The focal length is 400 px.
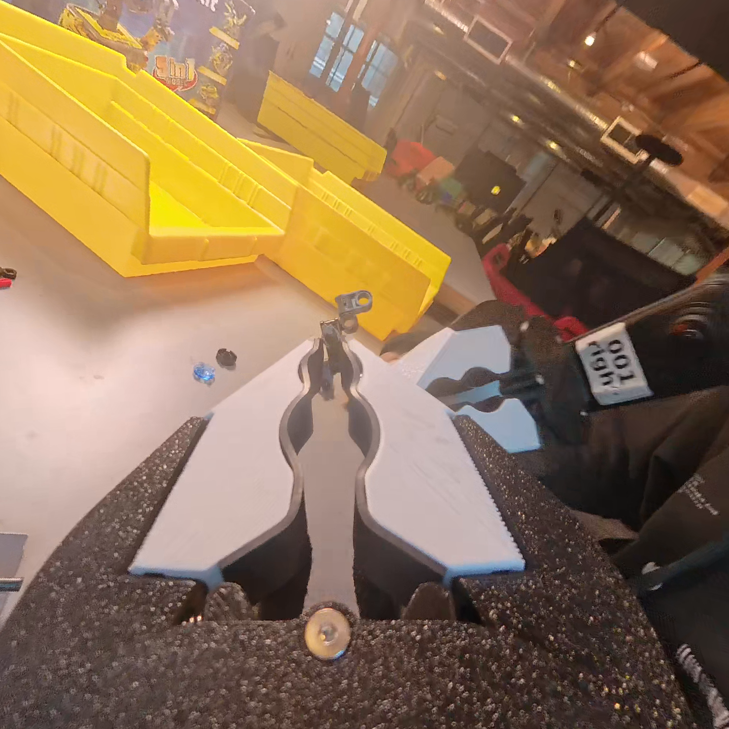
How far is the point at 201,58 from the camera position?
1.782 feet

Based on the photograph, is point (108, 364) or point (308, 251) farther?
point (308, 251)

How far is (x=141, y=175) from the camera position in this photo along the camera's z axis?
0.270 m

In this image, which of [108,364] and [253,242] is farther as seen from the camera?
[253,242]

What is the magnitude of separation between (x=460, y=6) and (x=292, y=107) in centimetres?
526.0

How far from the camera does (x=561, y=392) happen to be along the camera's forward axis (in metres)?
0.219

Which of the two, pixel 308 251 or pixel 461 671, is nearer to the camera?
pixel 461 671

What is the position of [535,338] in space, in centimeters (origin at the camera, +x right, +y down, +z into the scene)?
(9.1, -1.3, 22.1)

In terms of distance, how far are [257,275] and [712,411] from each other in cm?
44.1

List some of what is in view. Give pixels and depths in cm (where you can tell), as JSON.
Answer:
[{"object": "black ring", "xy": [225, 356]}, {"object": "grey table", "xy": [45, 396], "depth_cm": 20.2}]

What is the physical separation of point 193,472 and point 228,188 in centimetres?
47.4

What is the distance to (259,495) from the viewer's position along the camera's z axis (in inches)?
2.91

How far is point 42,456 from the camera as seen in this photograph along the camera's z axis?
0.586 feet

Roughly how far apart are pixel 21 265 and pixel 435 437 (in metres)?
0.323

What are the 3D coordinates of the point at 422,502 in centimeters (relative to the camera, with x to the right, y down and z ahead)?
(1.1, 2.6, 7.5)

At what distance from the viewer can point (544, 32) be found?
492.3 cm

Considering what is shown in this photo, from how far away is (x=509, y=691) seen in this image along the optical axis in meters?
0.047

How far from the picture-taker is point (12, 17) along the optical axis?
36.8cm
